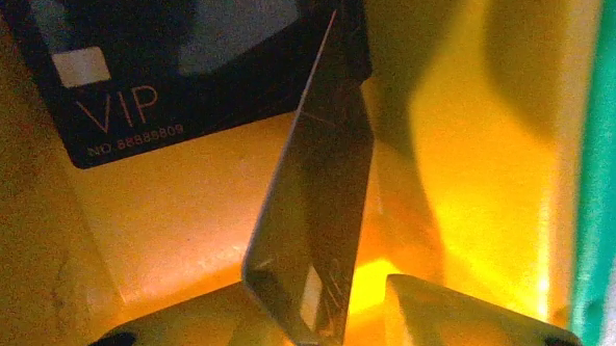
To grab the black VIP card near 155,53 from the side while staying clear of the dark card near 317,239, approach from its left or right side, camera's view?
left
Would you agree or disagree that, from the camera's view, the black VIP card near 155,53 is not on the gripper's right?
agree
